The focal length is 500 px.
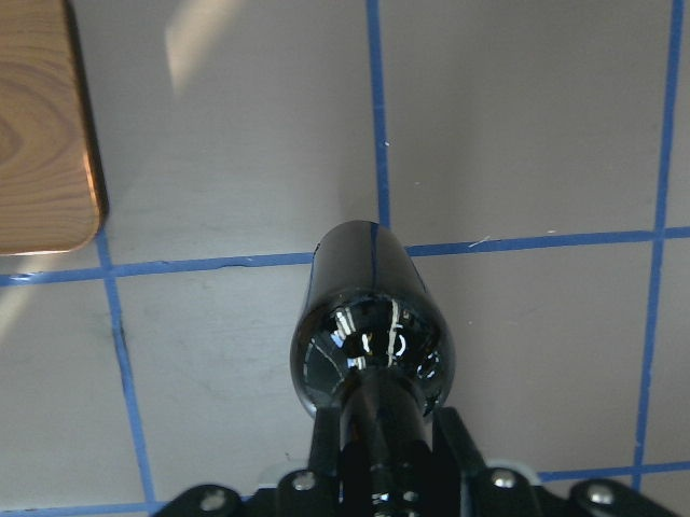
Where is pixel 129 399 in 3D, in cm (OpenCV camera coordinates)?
(-20.3, 13.1, 46.0)

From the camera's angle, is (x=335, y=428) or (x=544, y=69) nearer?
(x=335, y=428)

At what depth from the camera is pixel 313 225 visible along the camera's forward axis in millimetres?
426

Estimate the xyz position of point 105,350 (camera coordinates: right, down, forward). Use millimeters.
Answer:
(-220, 84, 448)

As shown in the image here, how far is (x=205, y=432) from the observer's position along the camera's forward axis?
47.0cm

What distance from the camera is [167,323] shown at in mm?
443

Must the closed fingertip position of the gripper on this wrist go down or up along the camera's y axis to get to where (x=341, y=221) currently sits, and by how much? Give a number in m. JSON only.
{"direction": "up", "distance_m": 0.090}

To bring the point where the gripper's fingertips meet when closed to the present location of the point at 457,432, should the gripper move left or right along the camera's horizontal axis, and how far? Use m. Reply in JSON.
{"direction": "right", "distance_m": 0.019}

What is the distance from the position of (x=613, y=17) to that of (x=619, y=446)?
392mm

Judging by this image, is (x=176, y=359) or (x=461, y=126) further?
(x=176, y=359)

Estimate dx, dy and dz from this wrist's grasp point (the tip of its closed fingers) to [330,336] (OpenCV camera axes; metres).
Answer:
(-0.020, -0.027, 0.037)

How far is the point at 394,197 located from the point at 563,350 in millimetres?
214

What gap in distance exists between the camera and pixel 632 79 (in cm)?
40.6

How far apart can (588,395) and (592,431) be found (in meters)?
0.040

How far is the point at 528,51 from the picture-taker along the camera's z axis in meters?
0.398

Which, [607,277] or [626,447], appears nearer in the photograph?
[607,277]

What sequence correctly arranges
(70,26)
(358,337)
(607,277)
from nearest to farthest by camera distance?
(358,337), (70,26), (607,277)

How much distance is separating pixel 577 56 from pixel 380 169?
7.15 inches

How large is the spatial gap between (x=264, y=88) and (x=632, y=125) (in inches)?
12.01

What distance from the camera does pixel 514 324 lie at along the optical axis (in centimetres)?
45.4

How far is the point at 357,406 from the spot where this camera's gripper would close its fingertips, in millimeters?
14

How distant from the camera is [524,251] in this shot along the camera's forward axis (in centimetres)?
43.8

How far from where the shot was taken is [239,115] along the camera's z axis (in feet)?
1.323

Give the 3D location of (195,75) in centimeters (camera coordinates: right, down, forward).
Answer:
(-12.2, -14.4, 39.5)

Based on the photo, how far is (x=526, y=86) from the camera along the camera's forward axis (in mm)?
405

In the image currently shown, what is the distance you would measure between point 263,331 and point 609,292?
1.029 feet

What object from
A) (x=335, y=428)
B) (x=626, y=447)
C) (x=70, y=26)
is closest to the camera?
(x=335, y=428)
